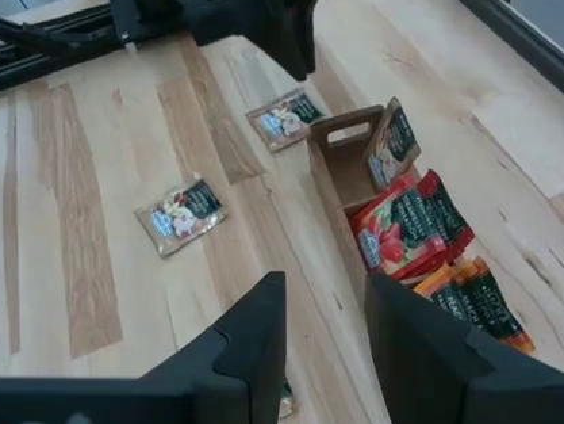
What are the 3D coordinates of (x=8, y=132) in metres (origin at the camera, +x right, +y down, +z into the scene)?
(-0.334, -0.098, 0.536)

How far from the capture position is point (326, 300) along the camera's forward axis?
370 millimetres

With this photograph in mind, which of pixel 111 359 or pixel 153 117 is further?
pixel 153 117

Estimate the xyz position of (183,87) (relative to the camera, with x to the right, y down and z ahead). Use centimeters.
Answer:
(-12.0, -15.2, 53.7)

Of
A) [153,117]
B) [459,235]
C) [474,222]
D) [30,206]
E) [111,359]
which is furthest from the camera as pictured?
[153,117]

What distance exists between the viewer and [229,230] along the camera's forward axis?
419mm

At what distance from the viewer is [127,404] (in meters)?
0.036

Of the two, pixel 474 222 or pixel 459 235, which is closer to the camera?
pixel 459 235

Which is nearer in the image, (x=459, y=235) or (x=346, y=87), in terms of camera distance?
(x=459, y=235)

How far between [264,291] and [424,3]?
583mm

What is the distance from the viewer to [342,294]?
37.0 centimetres

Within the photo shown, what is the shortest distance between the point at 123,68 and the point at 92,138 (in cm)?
12.1

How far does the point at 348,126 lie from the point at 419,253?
138 millimetres

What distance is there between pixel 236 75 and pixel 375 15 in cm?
19.8

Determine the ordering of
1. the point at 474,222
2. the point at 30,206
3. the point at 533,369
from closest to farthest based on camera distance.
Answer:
1. the point at 533,369
2. the point at 474,222
3. the point at 30,206

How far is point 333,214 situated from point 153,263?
17.4cm

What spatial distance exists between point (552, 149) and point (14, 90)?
0.643 m

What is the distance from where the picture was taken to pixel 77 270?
0.417 m

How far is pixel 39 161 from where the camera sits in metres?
0.502

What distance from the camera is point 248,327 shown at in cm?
7.5

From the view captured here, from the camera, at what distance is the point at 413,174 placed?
358mm

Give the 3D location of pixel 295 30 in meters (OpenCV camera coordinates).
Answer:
(0.013, -0.175, 0.424)

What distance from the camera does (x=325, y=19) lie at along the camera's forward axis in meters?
0.573
